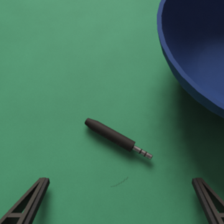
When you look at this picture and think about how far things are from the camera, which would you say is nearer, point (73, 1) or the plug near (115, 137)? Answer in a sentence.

Between the plug near (115, 137) and point (73, 1), the nearer to the camera turns out to be the plug near (115, 137).

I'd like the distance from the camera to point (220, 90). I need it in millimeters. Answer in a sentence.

From where the picture was taken, point (220, 90) is about 148 mm away.

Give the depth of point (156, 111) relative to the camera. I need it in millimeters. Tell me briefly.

The camera sees point (156, 111) at a depth of 145 mm.

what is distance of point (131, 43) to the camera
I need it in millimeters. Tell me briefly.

Point (131, 43) appears at a camera distance of 175 mm.

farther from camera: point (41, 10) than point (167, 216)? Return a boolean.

True

